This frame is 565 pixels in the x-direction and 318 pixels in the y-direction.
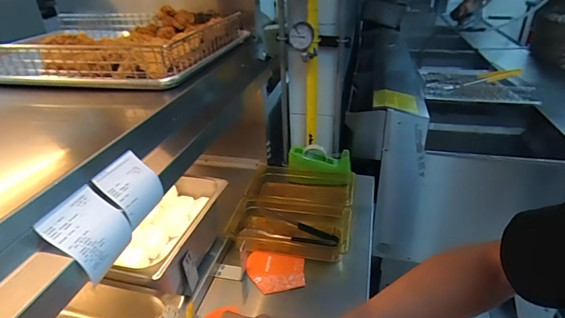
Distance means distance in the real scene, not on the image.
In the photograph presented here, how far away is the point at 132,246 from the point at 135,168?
0.922ft

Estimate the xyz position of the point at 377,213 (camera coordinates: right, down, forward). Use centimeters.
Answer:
(37.3, 21.2, 135.8)

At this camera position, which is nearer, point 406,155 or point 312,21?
point 312,21

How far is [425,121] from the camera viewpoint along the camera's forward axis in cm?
114.7

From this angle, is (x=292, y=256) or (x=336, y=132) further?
(x=336, y=132)

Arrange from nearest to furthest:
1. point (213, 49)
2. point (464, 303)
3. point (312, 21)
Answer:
1. point (464, 303)
2. point (213, 49)
3. point (312, 21)

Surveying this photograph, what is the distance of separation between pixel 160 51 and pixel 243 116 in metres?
0.467

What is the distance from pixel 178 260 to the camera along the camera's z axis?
70.0cm

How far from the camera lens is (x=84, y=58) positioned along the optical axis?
0.663 meters

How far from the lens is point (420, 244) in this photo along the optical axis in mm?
1401

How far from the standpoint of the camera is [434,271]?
0.412 m

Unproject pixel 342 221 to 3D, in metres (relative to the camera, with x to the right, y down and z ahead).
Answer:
(0.165, 0.171, 0.951)

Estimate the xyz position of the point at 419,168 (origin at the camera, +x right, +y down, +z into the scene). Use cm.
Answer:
(48.6, 3.2, 123.1)

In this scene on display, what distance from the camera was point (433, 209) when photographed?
1.332 meters

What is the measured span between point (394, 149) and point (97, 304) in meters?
0.973

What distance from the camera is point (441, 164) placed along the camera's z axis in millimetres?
1210

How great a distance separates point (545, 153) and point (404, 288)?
1.587 m

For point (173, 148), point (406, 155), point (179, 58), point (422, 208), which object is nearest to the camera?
point (179, 58)

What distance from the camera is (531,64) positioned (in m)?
2.098

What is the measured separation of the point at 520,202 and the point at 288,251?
0.912 m

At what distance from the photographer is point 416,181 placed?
1.267 m

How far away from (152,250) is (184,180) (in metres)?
0.206

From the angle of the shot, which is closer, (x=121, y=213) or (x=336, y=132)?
(x=121, y=213)
